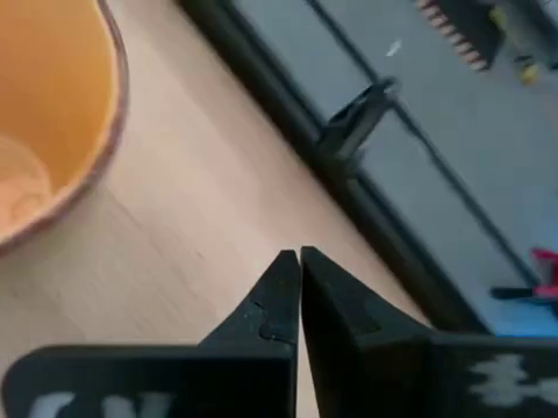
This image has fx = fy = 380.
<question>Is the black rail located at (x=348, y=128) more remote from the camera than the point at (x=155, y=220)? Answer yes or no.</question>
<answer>yes</answer>
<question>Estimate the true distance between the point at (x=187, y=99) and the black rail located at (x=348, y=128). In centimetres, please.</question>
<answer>9</answer>
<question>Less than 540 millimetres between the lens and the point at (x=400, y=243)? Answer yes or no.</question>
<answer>yes</answer>
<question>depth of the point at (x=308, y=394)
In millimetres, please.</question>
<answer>188</answer>
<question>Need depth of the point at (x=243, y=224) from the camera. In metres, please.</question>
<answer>0.20</answer>
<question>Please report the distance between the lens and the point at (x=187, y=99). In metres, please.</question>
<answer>0.20</answer>
